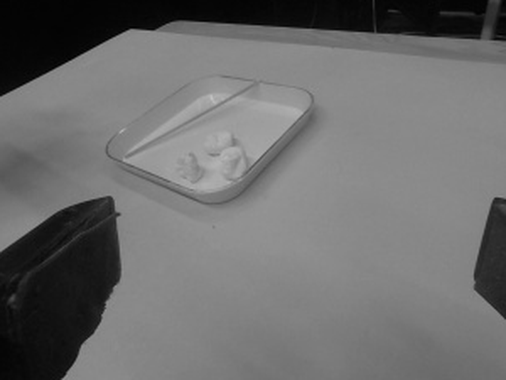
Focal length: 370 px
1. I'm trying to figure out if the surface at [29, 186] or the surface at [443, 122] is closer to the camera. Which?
surface at [443, 122]
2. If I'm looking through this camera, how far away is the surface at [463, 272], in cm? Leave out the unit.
19.2
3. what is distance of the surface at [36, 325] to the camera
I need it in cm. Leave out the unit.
5.9
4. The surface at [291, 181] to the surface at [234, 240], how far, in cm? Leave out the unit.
6.4
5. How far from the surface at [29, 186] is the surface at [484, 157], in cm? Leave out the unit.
37.8
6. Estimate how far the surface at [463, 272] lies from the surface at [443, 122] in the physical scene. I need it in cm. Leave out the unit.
14.3
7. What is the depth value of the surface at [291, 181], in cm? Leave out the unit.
27.2
